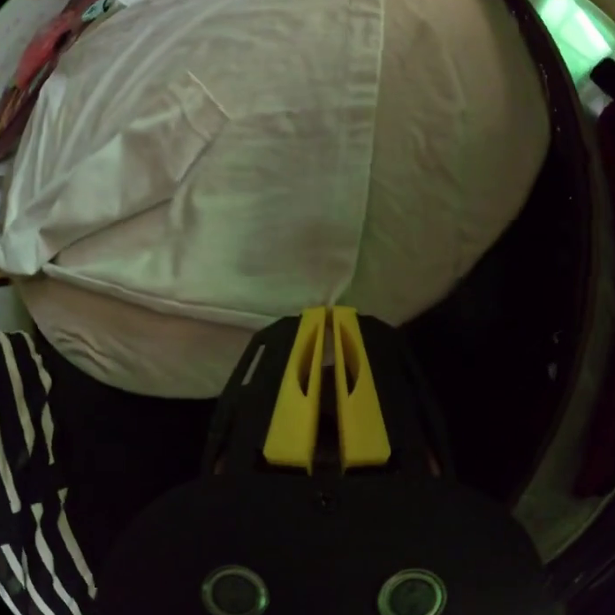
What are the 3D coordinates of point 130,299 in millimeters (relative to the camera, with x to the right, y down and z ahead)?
(-199, -10, 241)

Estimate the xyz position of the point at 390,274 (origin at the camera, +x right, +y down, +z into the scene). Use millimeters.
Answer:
(69, -28, 202)

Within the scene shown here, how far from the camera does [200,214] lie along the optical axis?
21.5 centimetres

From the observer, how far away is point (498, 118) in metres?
0.156

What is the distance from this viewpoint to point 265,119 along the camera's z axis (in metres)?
0.191

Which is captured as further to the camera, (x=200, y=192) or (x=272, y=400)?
(x=200, y=192)

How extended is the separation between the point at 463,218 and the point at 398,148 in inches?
3.23

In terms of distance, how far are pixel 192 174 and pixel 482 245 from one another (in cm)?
27.9

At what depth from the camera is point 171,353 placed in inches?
9.95

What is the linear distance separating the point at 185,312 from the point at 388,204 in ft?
0.691

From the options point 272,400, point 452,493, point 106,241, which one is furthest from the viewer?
point 106,241

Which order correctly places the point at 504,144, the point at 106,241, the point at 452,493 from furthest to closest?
the point at 106,241 → the point at 504,144 → the point at 452,493

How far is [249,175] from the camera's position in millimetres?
202

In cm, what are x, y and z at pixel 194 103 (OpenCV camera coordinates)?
(-12.3, -21.5, 19.8)

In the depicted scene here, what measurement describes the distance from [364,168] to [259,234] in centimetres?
10.6

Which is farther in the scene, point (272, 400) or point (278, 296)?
point (278, 296)

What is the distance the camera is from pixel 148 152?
0.215 meters

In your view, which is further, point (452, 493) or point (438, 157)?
point (438, 157)

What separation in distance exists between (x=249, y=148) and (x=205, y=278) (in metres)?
0.127

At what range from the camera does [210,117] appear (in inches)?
7.80

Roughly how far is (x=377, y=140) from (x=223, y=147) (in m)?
0.141

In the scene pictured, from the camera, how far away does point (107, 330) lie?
10.55 inches

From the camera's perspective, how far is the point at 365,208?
19.4 centimetres
